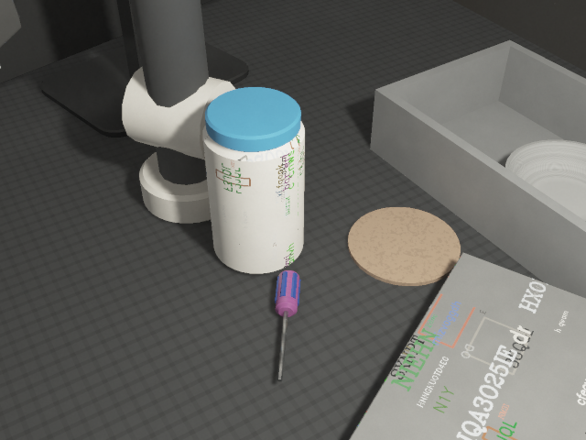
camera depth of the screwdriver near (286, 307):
577mm.
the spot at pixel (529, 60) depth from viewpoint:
783mm.
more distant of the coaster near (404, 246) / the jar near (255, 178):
The coaster.
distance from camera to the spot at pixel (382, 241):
655mm.
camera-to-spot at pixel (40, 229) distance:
674mm.
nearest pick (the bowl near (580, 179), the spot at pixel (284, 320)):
The spot at pixel (284, 320).
